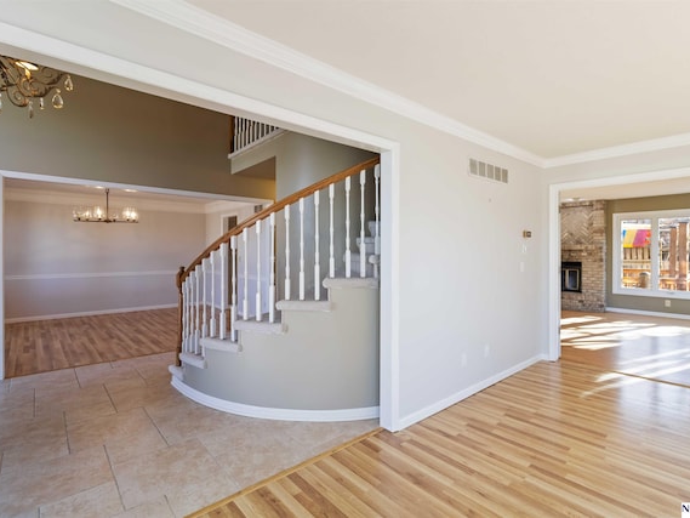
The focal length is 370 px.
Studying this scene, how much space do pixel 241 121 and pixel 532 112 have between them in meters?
4.49

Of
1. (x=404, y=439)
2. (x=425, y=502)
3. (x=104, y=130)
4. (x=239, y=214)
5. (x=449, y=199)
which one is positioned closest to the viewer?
(x=425, y=502)

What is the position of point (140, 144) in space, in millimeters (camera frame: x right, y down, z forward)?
(-2856, -1592, 5158)

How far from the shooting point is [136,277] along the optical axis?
839 cm

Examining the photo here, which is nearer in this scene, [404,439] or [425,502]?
[425,502]

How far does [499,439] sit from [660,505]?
908 millimetres

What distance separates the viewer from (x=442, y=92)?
8.60 ft

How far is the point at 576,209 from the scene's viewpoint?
8.25 metres

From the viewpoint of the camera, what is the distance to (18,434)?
282 centimetres

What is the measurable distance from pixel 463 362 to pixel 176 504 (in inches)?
98.1

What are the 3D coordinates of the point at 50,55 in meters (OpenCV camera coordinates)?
(-1.15, -0.80, 1.45)

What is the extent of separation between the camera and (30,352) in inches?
200

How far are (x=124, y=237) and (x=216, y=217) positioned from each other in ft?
6.55

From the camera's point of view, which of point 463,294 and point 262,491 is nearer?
point 262,491

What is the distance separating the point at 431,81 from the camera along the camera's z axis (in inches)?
96.5

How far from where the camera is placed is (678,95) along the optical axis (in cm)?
261

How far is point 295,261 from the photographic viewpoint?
4822 mm

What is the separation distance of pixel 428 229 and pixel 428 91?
105 cm

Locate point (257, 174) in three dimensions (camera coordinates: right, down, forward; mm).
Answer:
(-1464, -1431, 6186)

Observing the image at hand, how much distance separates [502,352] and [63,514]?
12.3 feet

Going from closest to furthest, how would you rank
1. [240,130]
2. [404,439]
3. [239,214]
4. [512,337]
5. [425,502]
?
1. [425,502]
2. [404,439]
3. [512,337]
4. [240,130]
5. [239,214]

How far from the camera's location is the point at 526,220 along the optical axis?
4.28m
